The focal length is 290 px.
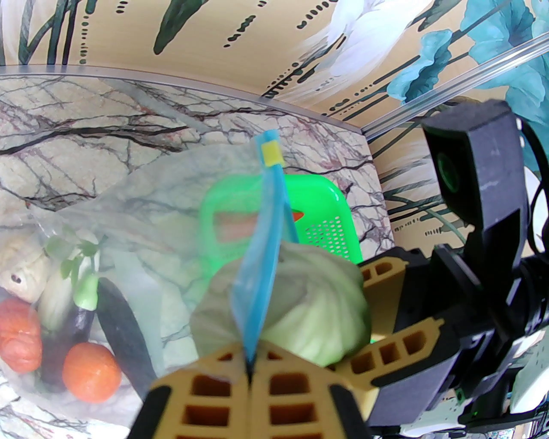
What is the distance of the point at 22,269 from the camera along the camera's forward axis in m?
0.216

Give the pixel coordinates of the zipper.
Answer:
[262, 274]

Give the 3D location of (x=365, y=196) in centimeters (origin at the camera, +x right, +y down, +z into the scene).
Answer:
(29.3, -3.6, 68.2)

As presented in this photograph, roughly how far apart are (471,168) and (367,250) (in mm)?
593

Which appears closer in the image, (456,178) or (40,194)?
(456,178)

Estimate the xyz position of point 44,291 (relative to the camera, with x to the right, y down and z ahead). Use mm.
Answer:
(-211, 83, 226)

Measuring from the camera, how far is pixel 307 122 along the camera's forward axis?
2.046ft

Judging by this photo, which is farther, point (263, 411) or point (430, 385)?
point (430, 385)

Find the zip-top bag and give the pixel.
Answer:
(141, 201)

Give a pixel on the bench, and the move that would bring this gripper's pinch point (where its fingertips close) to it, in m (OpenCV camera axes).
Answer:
(85, 120), offset (-0.223, -0.172, 0.244)

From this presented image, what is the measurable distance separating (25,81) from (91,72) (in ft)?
0.386

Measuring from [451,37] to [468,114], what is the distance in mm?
572

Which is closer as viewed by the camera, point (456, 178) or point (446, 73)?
point (456, 178)

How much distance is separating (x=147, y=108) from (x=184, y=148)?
0.287ft

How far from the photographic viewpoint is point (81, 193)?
12.29 inches

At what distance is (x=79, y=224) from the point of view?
0.289 metres

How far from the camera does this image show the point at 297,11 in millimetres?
354

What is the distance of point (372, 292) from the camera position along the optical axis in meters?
0.138

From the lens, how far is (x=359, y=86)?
58.9cm

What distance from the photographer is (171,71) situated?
44.4 centimetres
